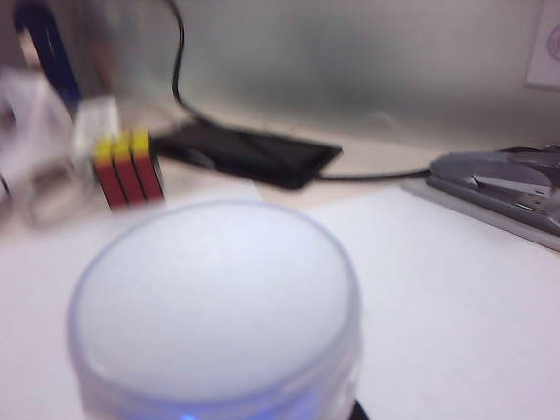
| distant one of pixel <31, 30>, pixel <401, 180> | Pixel <31, 30> |
| pixel <114, 173> distance from lens | 45.7 cm |
| pixel <342, 121> z distance from camera | 57.0 cm |
| closer: pixel <240, 104> or pixel <98, 98> | Pixel <240, 104> |
| pixel <425, 99>–pixel <401, 180> distance | 10.3 cm |
| Euclidean distance pixel <98, 98> to pixel <31, 30> | 15.0 cm |
